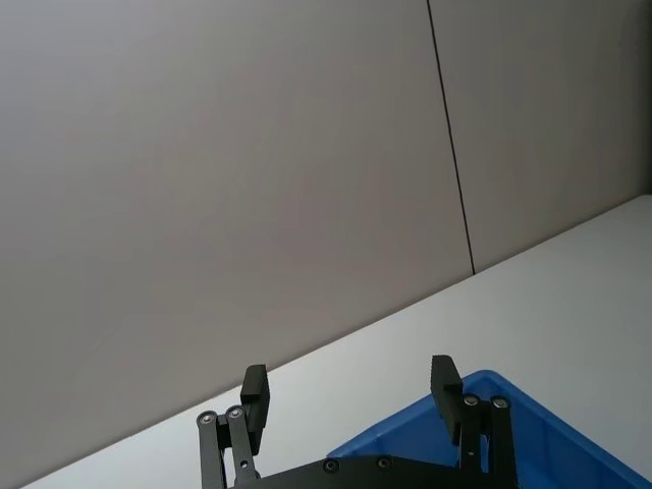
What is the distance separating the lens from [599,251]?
2.135 ft

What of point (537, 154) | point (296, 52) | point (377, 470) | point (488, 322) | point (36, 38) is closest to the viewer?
point (377, 470)

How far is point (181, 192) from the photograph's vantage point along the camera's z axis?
0.479 metres

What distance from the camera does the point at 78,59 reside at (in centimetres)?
41.3

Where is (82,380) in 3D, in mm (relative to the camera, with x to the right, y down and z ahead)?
(-295, 171, 478)

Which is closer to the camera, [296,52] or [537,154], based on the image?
[296,52]

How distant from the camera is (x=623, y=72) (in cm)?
71.1

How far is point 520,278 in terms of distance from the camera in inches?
24.79

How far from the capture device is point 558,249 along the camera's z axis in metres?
0.689

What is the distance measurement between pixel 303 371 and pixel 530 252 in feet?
1.460

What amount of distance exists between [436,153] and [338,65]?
19.6 cm

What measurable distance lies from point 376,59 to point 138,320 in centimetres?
45.5

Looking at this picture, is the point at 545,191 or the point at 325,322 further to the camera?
the point at 545,191

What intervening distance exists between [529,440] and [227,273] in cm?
37.3

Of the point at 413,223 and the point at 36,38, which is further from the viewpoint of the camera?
the point at 413,223

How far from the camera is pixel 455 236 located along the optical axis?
2.127 feet

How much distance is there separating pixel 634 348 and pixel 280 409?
1.346ft

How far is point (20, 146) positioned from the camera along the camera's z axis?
1.341ft

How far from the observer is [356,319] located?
0.610 m

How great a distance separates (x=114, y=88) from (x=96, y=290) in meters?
0.230

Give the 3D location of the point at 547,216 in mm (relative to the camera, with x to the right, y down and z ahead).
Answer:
(397, -40, 720)

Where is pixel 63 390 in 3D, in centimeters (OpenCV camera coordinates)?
(-31.4, 18.1, 47.2)

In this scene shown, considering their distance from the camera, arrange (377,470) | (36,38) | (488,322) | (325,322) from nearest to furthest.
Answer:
(377,470) → (36,38) → (488,322) → (325,322)
